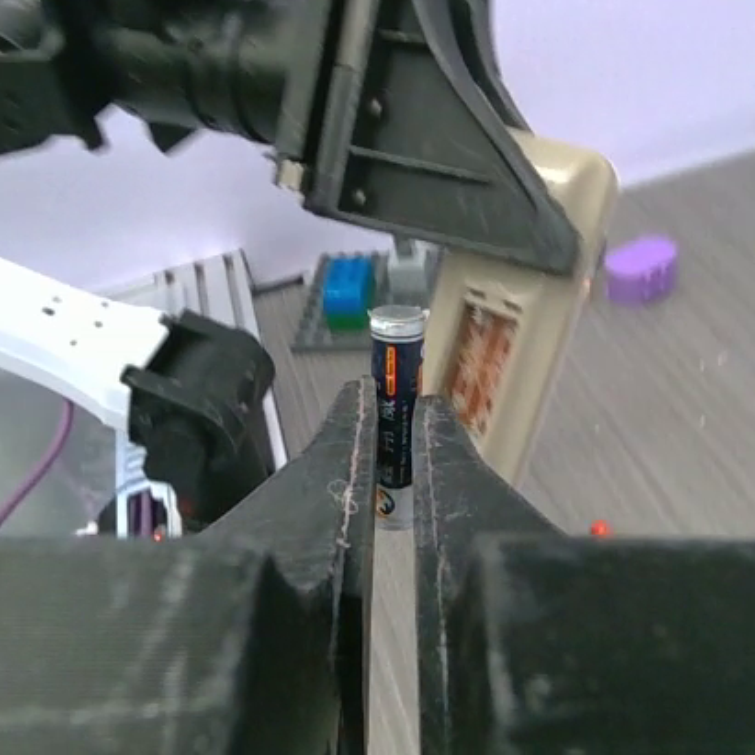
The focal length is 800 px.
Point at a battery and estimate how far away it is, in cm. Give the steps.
Position in the image: (399, 322)
Edges: (398, 305), (398, 528)
Size in the image = 528 - 305 = 223 px
Actual size ≈ 3.7 cm
Distance from the camera = focal length × actual size / size in the image = 800 × 3.7 / 223 = 13.3 cm
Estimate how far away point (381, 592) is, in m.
0.496
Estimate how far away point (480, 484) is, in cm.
9.6
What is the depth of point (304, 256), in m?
0.831
